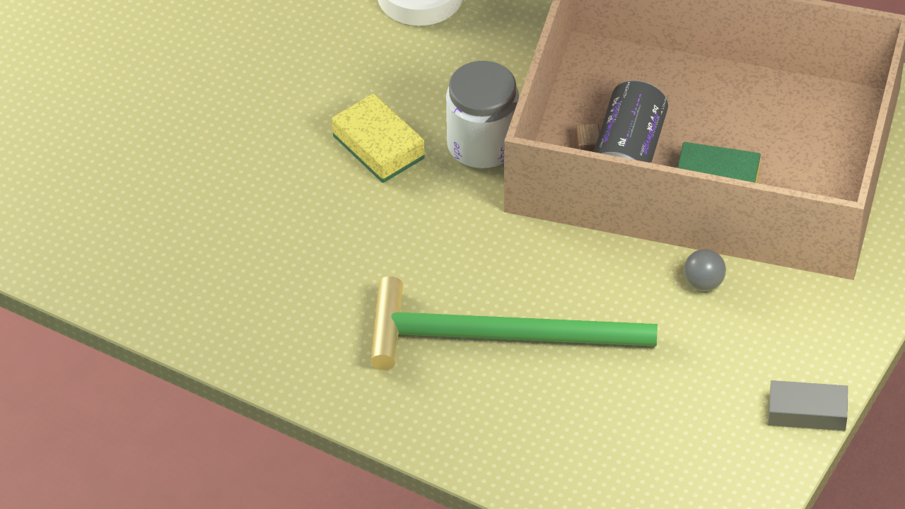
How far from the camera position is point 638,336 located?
3444 mm

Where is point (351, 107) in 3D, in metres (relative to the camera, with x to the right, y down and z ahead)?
(-0.117, -0.169, 3.652)

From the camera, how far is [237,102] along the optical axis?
370.2cm

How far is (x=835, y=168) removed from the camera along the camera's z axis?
3.622 m

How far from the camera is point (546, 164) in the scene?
3508 millimetres

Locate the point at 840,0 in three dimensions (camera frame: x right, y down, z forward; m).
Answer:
(0.620, -0.406, 5.076)

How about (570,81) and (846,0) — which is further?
(846,0)

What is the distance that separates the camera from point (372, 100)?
3.658 metres

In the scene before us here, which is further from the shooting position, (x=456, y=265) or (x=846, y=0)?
(x=846, y=0)

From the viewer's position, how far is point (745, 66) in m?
3.727

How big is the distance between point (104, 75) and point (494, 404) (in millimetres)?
667

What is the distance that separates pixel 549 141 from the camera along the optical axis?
3654mm

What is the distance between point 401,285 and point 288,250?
0.145 meters

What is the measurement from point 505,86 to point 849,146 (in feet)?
1.334

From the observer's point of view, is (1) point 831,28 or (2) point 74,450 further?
(2) point 74,450

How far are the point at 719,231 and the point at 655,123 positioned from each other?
16.0 cm

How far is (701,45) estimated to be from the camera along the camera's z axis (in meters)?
3.726
